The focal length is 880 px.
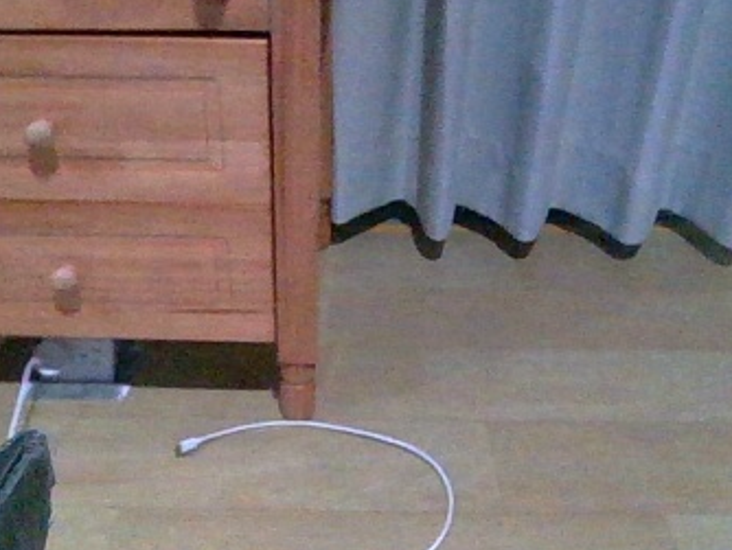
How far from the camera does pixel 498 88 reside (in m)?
1.037

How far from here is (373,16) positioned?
1004 mm

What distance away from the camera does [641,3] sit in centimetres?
96.8

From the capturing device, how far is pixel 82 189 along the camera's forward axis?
0.747 meters

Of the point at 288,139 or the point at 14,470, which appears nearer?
the point at 14,470

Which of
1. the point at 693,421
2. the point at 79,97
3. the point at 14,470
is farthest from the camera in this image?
the point at 693,421

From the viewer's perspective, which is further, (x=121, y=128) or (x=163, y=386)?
(x=163, y=386)

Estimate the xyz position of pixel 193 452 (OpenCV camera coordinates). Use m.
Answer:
(-0.173, 0.178, 0.868)

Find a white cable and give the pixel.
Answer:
(286, 426)

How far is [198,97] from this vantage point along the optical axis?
0.706 meters

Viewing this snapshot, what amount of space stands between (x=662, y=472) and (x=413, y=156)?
1.564 ft

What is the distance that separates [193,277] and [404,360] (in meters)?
0.306

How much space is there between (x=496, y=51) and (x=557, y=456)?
1.509 feet

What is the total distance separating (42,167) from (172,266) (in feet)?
0.471

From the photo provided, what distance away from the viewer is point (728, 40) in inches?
38.89

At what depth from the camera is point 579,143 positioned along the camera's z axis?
1.078 meters

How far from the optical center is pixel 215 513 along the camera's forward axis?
0.804 metres

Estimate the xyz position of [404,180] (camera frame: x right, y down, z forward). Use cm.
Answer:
(4.8, -12.1, 112.3)
